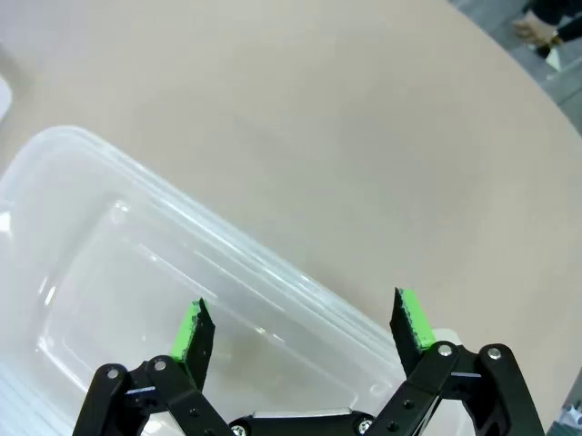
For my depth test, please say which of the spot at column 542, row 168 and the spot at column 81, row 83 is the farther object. The spot at column 542, row 168.
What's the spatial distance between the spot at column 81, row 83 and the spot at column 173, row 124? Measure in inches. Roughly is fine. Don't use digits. Four inches.
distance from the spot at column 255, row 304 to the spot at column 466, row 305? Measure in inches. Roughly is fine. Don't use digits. Seven inches.
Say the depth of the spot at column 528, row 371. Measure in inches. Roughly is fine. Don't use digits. Ten inches.
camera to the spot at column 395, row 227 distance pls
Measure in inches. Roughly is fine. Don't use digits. Ten inches.
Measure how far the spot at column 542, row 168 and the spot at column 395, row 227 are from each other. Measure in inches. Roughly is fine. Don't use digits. Eight inches.
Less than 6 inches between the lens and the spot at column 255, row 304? No.
